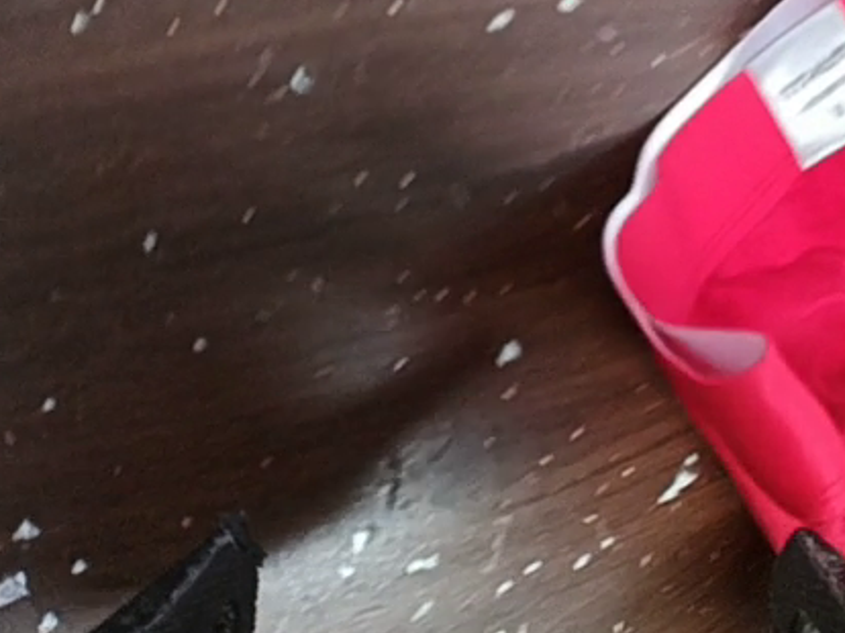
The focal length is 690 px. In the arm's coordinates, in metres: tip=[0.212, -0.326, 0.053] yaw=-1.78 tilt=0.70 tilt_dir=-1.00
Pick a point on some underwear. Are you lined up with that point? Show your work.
Underwear: pixel (815, 229)
Where the gripper would land if lowered straight down: (407, 484)
Gap right in the image ~ 0.120 m
Gap up in the image ~ 0.052 m
Image right, in the arm's axes = (cos(yaw), sin(yaw)) = (cos(-1.78), sin(-1.78)) = (-0.208, -0.978)
Image up, in the arm's axes = (-sin(yaw), cos(yaw)) = (0.978, -0.208)
Move = gap right * image right + gap up * image up = 0.120 * (-0.208, -0.978) + 0.052 * (0.978, -0.208) = (0.026, -0.128) m
Goal = tip + move = (0.212, -0.326) + (0.026, -0.128) = (0.238, -0.454) m
Distance to move = sqrt(0.026**2 + (-0.128)**2) = 0.131 m
Lined up (within 0.02 m)? 0.131 >= 0.02, so no
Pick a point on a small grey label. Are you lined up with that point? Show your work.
Small grey label: pixel (821, 82)
Where the gripper would land if lowered straight down: (407, 484)
Gap right in the image ~ 0.109 m
Gap up in the image ~ 0.092 m
Image right, in the arm's axes = (cos(yaw), sin(yaw)) = (cos(-1.78), sin(-1.78)) = (-0.208, -0.978)
Image up, in the arm's axes = (-sin(yaw), cos(yaw)) = (0.978, -0.208)
Move = gap right * image right + gap up * image up = 0.109 * (-0.208, -0.978) + 0.092 * (0.978, -0.208) = (0.067, -0.126) m
Goal = tip + move = (0.212, -0.326) + (0.067, -0.126) = (0.279, -0.452) m
Distance to move = sqrt(0.067**2 + (-0.126)**2) = 0.143 m
Lined up (within 0.02 m)? 0.143 >= 0.02, so no
